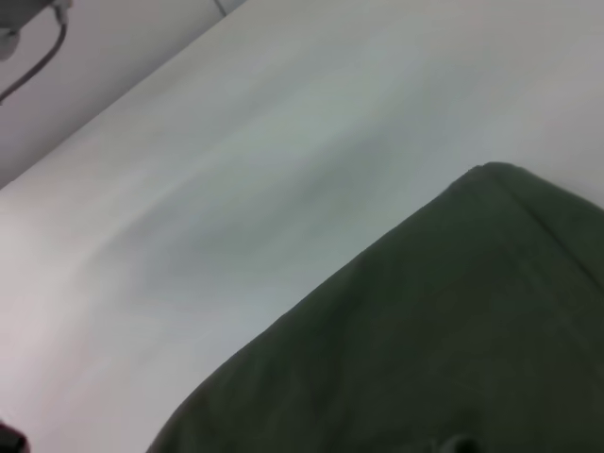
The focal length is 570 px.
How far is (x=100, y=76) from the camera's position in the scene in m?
0.76

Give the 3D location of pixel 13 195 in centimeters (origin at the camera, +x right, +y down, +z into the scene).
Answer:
(-35.2, -4.0, 69.3)

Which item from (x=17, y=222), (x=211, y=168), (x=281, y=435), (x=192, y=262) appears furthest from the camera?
(x=17, y=222)

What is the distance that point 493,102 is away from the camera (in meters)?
0.39

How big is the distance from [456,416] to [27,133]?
68.7cm

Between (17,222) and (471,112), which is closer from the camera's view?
(471,112)

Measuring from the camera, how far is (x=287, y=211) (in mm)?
416

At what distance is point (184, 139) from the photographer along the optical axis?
0.58 meters

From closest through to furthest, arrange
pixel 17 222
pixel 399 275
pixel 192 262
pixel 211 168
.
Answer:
pixel 399 275 → pixel 192 262 → pixel 211 168 → pixel 17 222

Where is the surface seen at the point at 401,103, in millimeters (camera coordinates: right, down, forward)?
(72, -97, 442)

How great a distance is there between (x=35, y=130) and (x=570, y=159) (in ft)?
2.16

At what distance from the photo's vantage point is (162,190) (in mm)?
527

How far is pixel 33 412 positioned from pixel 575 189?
37.1 centimetres

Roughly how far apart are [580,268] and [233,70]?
0.47 meters

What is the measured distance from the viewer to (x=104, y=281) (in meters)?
0.47

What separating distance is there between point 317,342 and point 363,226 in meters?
0.11

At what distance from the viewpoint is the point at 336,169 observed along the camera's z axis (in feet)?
1.39

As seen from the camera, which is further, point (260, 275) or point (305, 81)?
point (305, 81)

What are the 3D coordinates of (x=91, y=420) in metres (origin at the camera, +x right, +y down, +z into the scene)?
(-0.135, 0.120, 0.361)

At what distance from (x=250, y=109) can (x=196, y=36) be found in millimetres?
299

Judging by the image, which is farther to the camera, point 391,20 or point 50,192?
point 50,192

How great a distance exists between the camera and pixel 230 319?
1.198ft

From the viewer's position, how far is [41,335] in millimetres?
454
